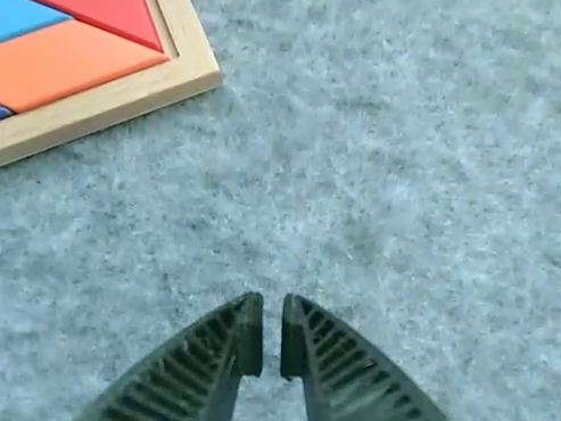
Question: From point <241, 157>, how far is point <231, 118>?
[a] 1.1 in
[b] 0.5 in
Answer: [b] 0.5 in

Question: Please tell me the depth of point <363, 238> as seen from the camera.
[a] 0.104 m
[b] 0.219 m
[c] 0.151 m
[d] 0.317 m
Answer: [c] 0.151 m

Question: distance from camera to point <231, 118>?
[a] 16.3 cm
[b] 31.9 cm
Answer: [a] 16.3 cm

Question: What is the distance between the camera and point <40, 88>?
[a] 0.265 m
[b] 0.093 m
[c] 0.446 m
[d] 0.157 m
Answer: [d] 0.157 m

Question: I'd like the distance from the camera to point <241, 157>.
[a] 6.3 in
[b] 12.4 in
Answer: [a] 6.3 in

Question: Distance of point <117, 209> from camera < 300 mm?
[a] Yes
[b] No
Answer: [a] Yes

